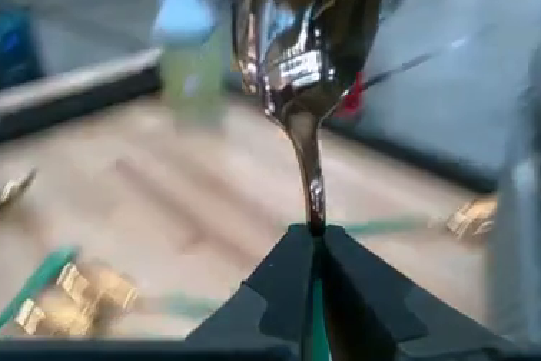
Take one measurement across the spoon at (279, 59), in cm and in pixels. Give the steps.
Real size ≈ 2.9 cm
Endpoints: (233, 52), (362, 72)
Size in pixels = √((362 - 233)² + (72 - 52)²) = 131 px
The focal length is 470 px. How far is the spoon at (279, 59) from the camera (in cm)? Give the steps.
Distance = focal length · real size / size in pixels = 470 · 2.9 / 131 = 10.4 cm
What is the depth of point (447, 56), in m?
2.810
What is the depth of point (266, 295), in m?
0.071
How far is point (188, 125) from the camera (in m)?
0.575
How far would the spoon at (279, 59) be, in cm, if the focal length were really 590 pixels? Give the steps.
Distance = focal length · real size / size in pixels = 590 · 2.9 / 131 = 13.1 cm
